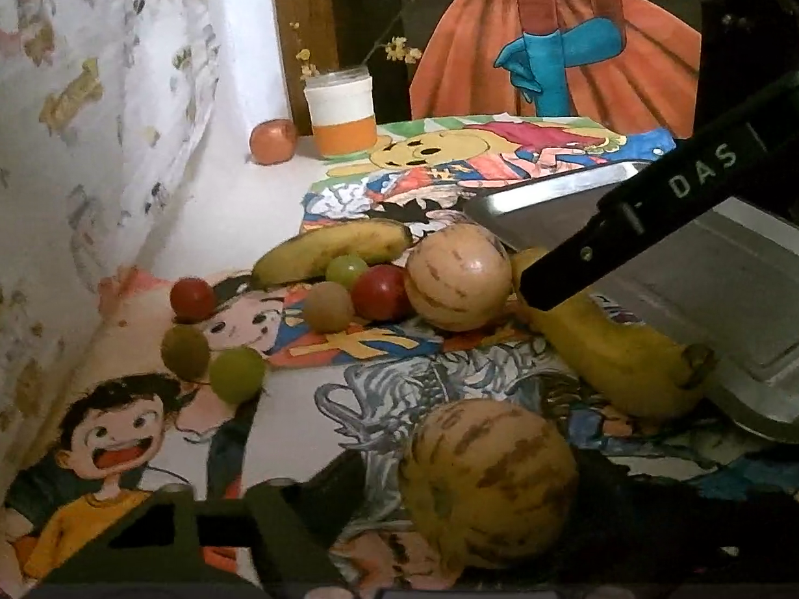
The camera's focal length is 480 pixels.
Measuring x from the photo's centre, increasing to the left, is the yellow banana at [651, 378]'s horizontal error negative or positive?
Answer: negative
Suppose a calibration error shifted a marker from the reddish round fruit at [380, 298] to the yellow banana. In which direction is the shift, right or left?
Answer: right
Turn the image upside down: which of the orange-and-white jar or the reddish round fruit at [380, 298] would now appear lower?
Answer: the orange-and-white jar
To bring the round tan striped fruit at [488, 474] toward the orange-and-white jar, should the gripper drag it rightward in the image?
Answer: no
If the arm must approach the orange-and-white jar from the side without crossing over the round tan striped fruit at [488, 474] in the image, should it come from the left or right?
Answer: left
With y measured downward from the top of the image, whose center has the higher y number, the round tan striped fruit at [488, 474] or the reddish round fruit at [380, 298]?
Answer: the round tan striped fruit
